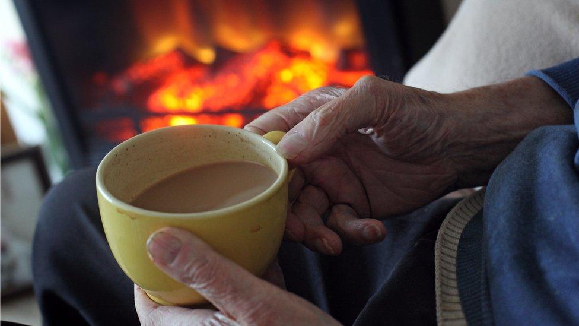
Between pixel column 518, row 199 and pixel column 501, row 135, the object deeper in the scene is pixel column 501, row 135.
Between the yellow mug at column 215, row 228 and pixel column 328, row 275, the more distant from the lens is pixel column 328, row 275.
A string stretched from pixel column 504, row 209 to the yellow mug at column 215, row 228 would measure 0.153 m.
Pixel column 504, row 209 appears at a camera distance of 0.456 m.
